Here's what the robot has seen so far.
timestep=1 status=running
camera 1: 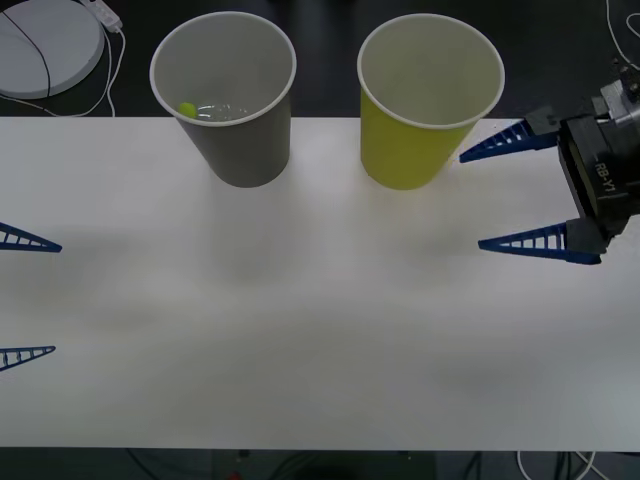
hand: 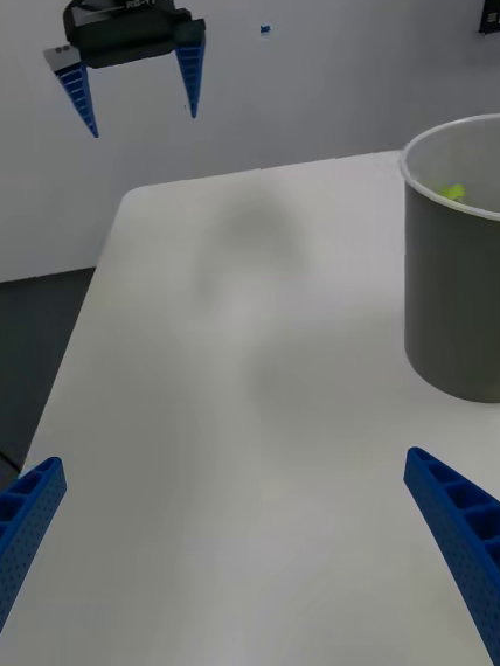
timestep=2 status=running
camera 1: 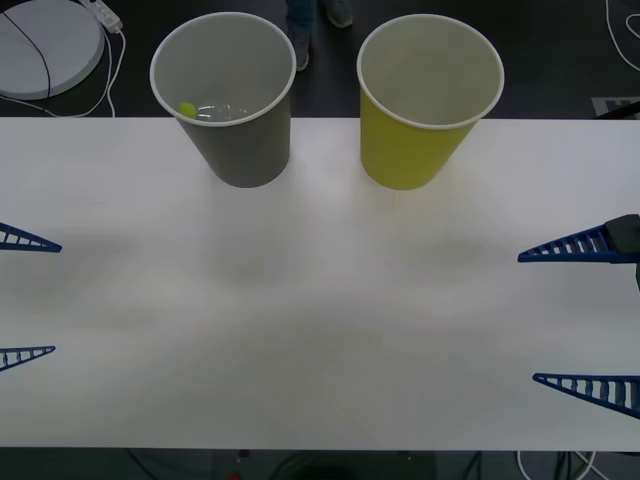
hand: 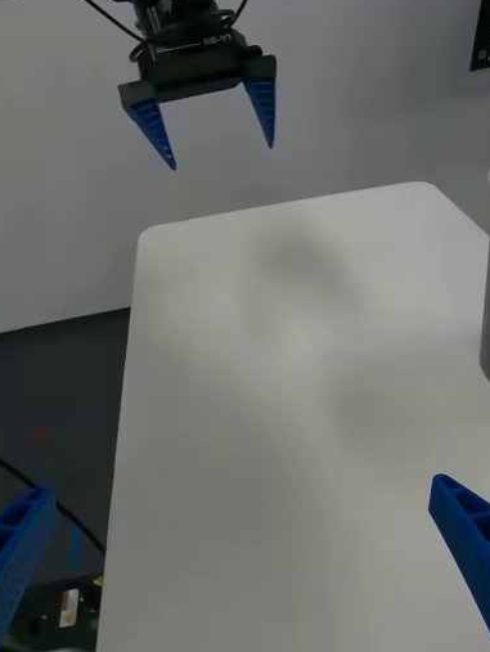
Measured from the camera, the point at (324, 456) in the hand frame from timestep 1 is 46.5 centimeters away.
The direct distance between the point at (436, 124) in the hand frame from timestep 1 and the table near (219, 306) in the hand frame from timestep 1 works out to 159.0 centimeters.
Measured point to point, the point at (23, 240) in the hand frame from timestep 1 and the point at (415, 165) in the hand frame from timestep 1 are 198.4 centimeters apart.
